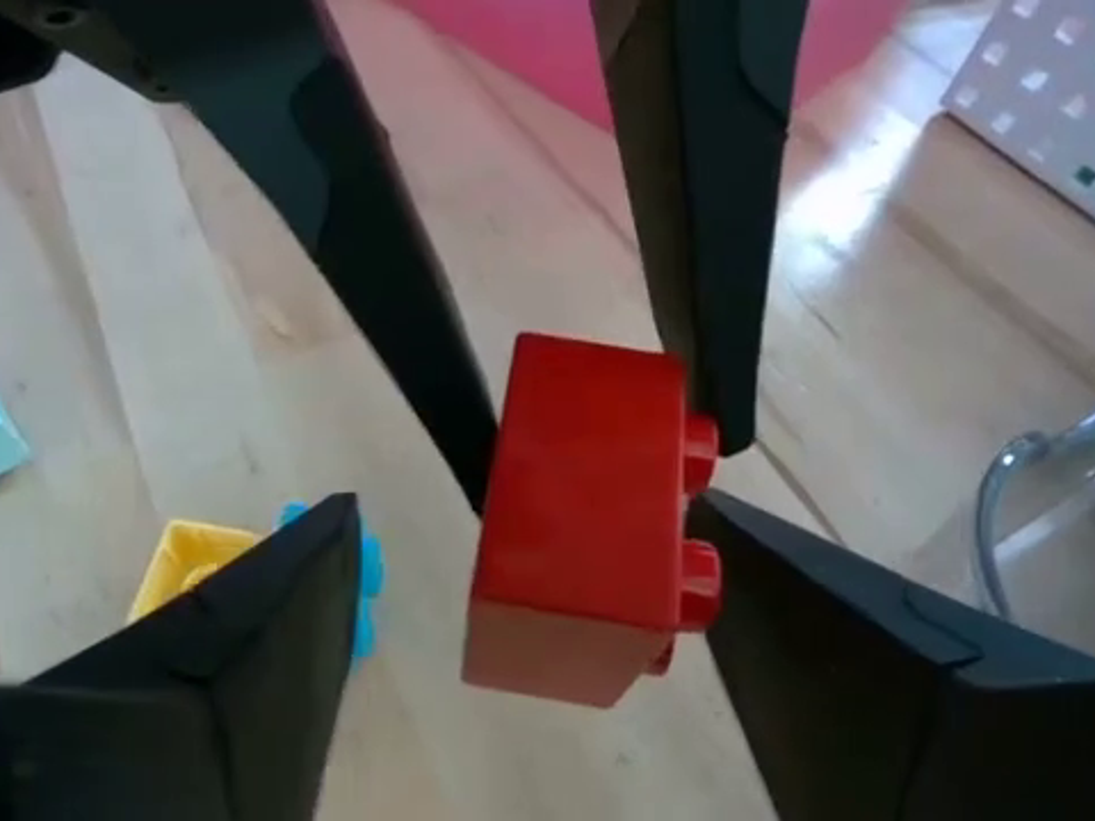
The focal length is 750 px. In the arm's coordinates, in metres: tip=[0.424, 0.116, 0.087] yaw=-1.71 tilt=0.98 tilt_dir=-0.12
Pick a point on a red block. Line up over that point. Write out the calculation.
Red block: pixel (591, 580)
Spot straight below the gripper: (540, 536)
Offset right in the image ≈ 0.002 m
Offset up in the image ≈ -0.020 m
Image right, in the arm's axes = (cos(yaw), sin(yaw)) = (cos(-1.71), sin(-1.71)) = (-0.139, -0.990)
Image up, in the arm's axes = (-sin(yaw), cos(yaw)) = (0.990, -0.139)
Move = offset right · image right + offset up · image up = 0.002 · (-0.139, -0.990) + (-0.020) · (0.990, -0.139) = (-0.020, 0.001) m
Target = tip + move = (0.424, 0.116) + (-0.020, 0.001) = (0.404, 0.117) m
Distance to move = √((-0.020)² + 0.001²) = 0.02002 m
Lined up to begin with (within 0.02 m)? 0.02002 ≥ 0.02, so no
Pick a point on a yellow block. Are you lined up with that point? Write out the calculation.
Yellow block: pixel (201, 546)
Spot straight below the gripper: (540, 536)
Offset right in the image ≈ -0.080 m
Offset up in the image ≈ 0.033 m
Image right, in the arm's axes = (cos(yaw), sin(yaw)) = (cos(-1.71), sin(-1.71)) = (-0.139, -0.990)
Image up, in the arm's axes = (-sin(yaw), cos(yaw)) = (0.990, -0.139)
Move = offset right · image right + offset up · image up = -0.080 · (-0.139, -0.990) + 0.033 · (0.990, -0.139) = (0.044, 0.075) m
Target = tip + move = (0.424, 0.116) + (0.044, 0.075) = (0.468, 0.191) m
Distance to move = √(0.044² + 0.075²) = 0.087 m
Lined up (within 0.02 m)? 0.087 ≥ 0.02, so no
